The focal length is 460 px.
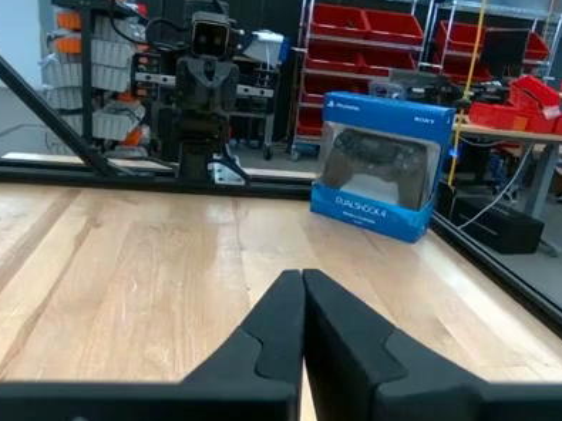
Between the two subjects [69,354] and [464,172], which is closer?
[69,354]

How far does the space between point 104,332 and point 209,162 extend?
1.397ft

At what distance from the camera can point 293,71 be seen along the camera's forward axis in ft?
12.455

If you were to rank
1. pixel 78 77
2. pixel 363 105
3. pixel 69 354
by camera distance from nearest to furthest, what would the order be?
pixel 69 354 < pixel 363 105 < pixel 78 77

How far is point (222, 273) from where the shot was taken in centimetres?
49.8

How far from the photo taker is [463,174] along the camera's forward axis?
3666mm

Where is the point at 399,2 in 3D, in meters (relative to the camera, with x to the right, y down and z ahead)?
(0.952, -1.689, 3.790)

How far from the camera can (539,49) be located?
11.938ft

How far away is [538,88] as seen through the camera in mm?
2528

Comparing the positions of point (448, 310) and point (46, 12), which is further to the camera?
point (46, 12)

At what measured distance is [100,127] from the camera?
264.8 cm

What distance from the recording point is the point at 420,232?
25.97 inches

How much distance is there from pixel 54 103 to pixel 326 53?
2.181 meters

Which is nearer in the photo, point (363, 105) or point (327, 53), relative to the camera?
point (363, 105)

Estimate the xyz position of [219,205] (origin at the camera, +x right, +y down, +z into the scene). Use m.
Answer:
(-0.093, -0.007, 0.696)

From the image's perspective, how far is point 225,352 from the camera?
6.6 cm

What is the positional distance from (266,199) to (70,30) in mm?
2106

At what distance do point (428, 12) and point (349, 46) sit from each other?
68.1 cm

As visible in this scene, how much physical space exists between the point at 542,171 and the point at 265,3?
2.363 meters

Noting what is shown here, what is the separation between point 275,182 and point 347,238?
0.212m

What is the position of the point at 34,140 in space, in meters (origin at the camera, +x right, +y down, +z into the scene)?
(-1.789, -0.512, 3.242)

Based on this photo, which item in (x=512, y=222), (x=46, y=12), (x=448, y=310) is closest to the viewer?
(x=448, y=310)

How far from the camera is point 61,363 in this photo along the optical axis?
13.18 inches
